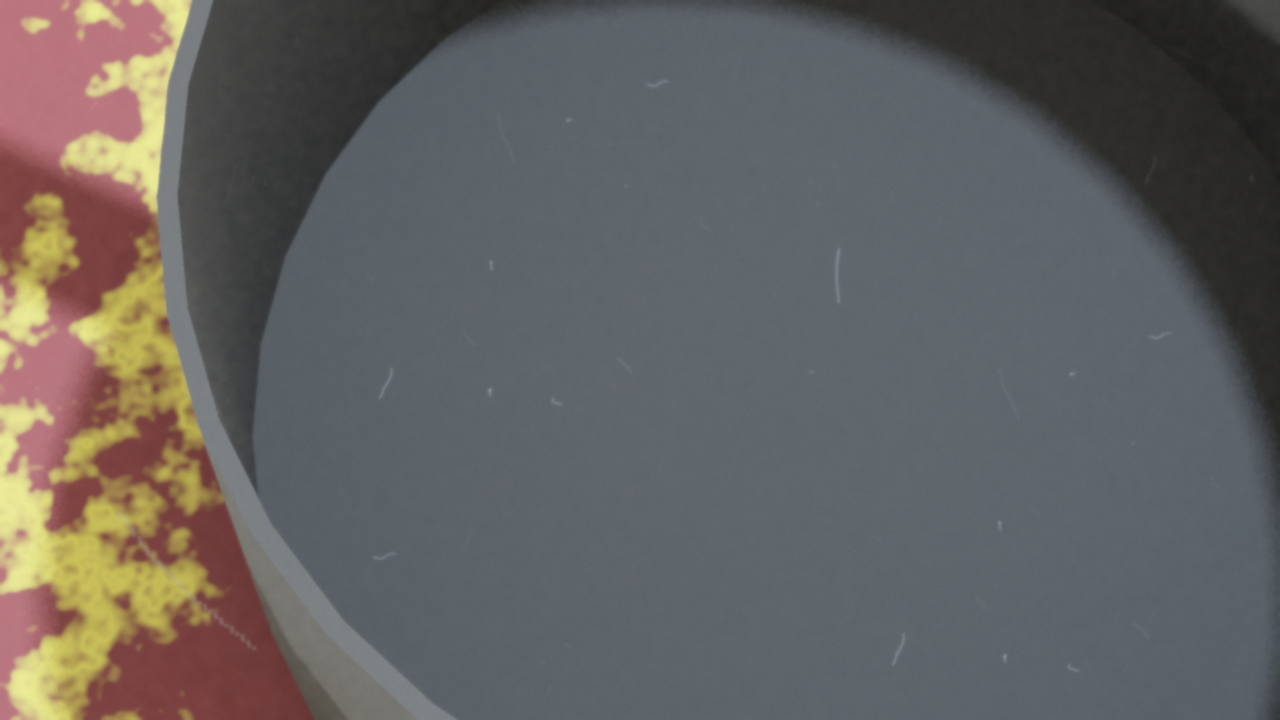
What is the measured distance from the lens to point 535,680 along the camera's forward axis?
625mm

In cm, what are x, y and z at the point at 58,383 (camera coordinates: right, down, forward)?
(-9.9, 0.4, 64.4)

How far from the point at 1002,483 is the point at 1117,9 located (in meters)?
0.09

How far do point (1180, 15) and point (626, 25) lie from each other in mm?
96

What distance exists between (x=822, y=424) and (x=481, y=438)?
0.06 meters

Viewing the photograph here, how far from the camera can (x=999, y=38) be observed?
665 millimetres

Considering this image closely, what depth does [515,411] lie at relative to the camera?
25.21 inches

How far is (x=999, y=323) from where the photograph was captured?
0.65 metres

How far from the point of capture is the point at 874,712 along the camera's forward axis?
625 millimetres

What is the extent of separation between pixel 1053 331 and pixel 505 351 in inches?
3.69

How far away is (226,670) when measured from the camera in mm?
628

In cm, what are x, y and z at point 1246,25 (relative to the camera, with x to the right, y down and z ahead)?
(10.2, -5.6, 63.5)

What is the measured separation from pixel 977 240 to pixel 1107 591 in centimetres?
6.6

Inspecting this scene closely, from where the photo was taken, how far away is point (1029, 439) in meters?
0.64

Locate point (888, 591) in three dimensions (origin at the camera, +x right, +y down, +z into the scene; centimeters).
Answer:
(4.1, 3.9, 63.2)

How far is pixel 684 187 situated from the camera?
654 millimetres

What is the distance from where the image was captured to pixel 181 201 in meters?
0.54

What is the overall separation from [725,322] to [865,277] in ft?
0.08
